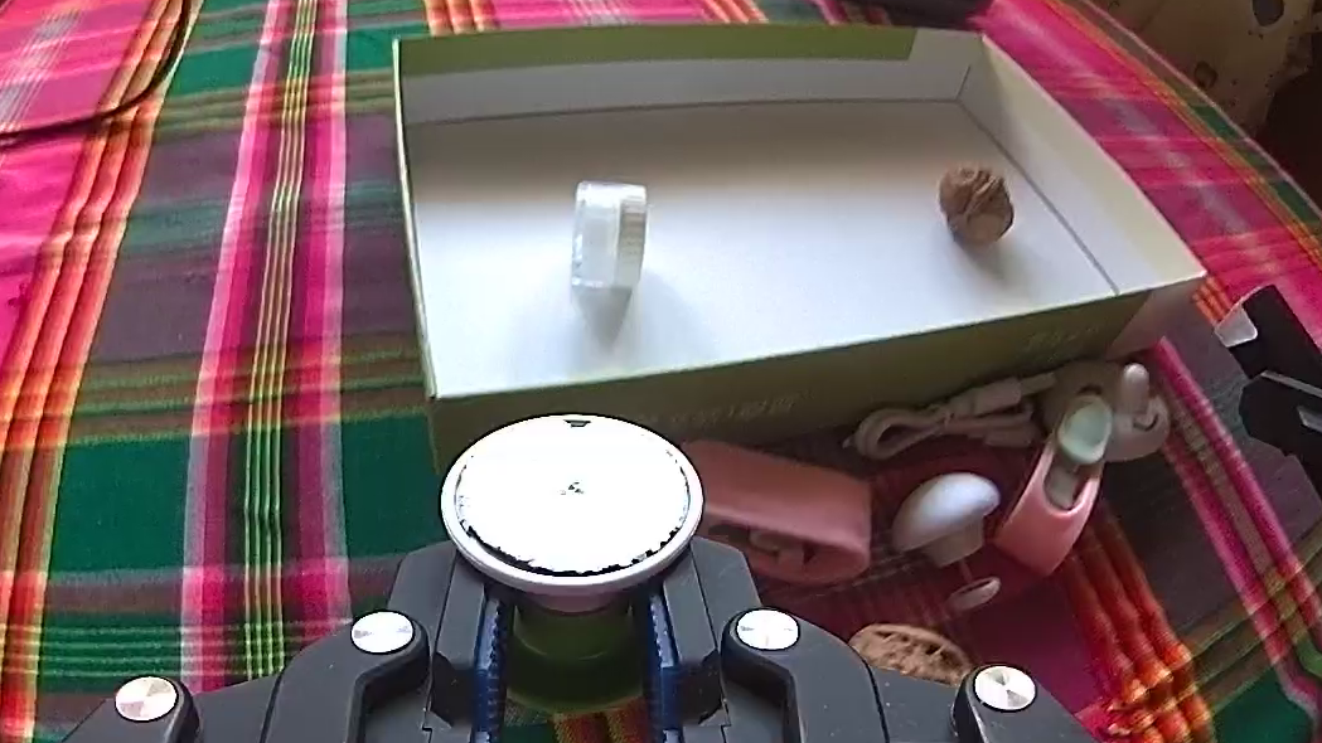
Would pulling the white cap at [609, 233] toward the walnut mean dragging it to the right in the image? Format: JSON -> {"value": "yes"}
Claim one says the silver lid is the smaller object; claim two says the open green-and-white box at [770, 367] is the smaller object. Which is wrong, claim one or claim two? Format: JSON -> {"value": "claim two"}
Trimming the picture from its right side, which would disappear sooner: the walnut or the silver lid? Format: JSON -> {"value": "the walnut"}
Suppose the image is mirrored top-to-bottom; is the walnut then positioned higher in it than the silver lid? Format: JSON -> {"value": "no"}
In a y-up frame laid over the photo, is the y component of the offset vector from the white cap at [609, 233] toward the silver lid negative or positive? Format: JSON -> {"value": "negative"}
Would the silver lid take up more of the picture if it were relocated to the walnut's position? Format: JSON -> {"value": "no"}
